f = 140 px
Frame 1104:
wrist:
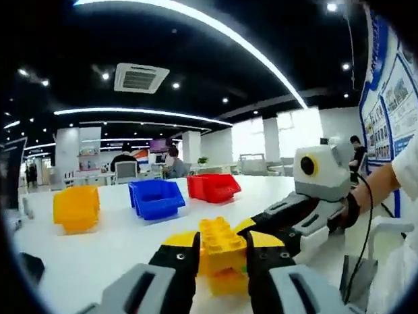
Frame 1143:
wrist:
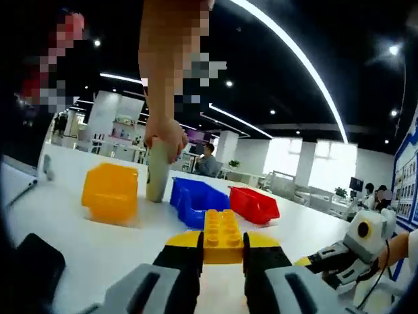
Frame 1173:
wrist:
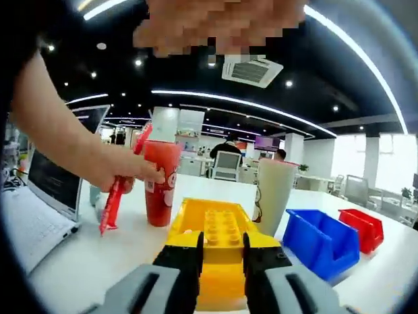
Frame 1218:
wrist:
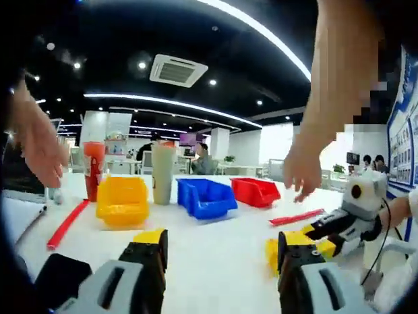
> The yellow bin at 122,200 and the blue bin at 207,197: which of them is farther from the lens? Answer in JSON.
{"result": "blue bin"}
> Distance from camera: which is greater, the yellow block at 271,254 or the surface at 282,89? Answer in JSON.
{"result": "surface at 282,89"}
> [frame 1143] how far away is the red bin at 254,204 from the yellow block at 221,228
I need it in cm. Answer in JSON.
{"result_cm": 31}
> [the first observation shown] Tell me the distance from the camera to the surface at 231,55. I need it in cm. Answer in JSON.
{"result_cm": 218}
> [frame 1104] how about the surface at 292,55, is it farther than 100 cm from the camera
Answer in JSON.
{"result": true}
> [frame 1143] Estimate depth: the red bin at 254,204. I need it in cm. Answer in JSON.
{"result_cm": 39}
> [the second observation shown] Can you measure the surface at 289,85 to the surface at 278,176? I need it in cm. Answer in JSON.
{"result_cm": 198}
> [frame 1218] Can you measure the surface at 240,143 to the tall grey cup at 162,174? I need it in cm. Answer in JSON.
{"result_cm": 611}
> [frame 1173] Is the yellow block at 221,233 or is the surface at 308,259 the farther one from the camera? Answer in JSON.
{"result": "surface at 308,259"}
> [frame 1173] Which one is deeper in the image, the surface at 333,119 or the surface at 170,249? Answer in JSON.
{"result": "surface at 333,119"}
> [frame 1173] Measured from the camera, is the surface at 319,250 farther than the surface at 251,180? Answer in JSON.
{"result": false}
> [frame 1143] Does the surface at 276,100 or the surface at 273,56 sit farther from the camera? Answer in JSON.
{"result": "surface at 276,100"}
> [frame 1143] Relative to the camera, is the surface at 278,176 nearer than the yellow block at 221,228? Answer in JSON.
{"result": false}
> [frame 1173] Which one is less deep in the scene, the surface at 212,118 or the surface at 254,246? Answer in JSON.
{"result": "surface at 254,246"}
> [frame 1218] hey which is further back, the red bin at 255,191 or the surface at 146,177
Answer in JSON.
{"result": "surface at 146,177"}
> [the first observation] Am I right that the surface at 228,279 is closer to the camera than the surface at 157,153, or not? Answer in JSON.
{"result": true}
